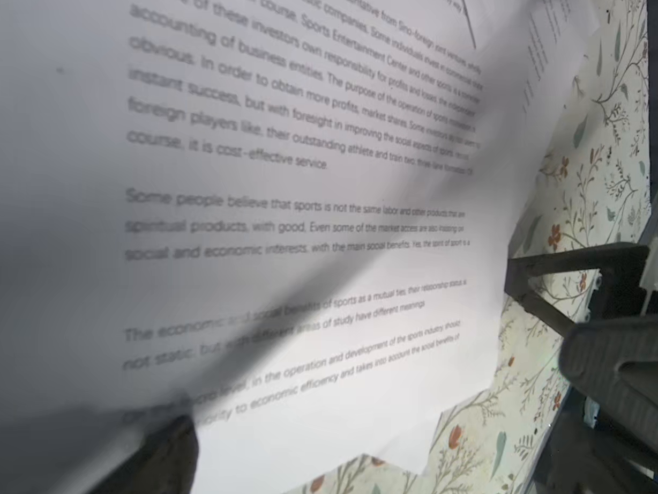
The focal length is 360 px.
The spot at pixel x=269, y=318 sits 4.6 inches from the camera.
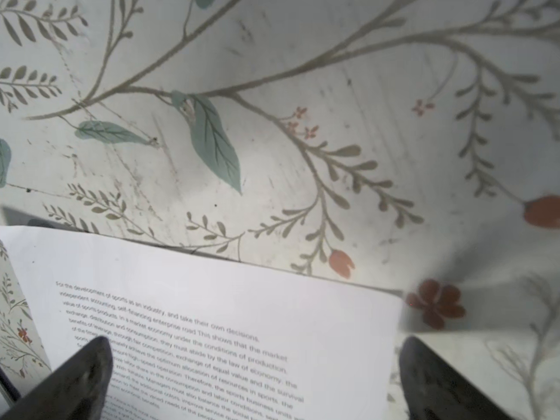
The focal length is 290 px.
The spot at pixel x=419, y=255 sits 3.8 inches from the camera.
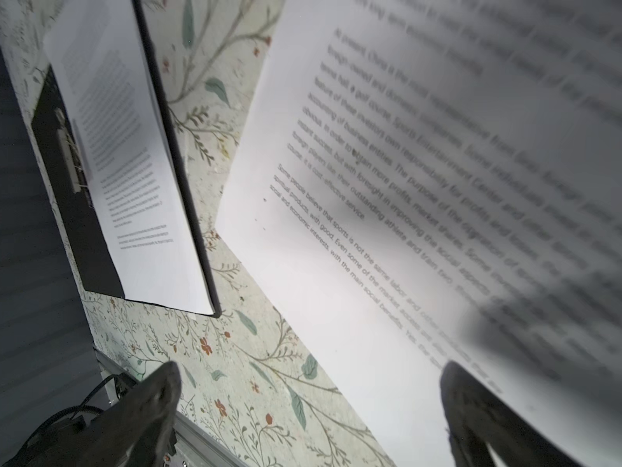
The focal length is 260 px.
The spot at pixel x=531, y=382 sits 3.7 inches from the camera.
